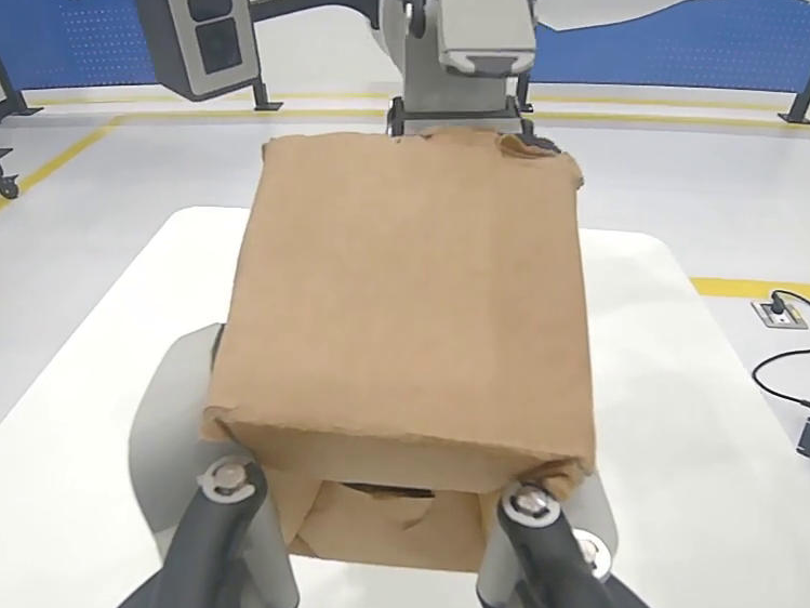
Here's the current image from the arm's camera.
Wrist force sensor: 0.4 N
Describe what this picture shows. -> A brown cardboard box is held up by robot grippers in front of a white table, with a pale floor marked by yellow lines and blue panels in the background.
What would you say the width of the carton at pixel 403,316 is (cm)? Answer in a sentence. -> It's about 6.8 cm across.
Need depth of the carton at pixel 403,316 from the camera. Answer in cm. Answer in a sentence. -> I'd say 9.5 cm.
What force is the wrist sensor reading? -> 0.4 N
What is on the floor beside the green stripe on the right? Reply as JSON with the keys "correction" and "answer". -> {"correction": "The stripe on the floor is yellow, not green.", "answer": "a power outlet with a black plug in it"}
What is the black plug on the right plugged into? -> The black plug is in an outlet set in the floor.
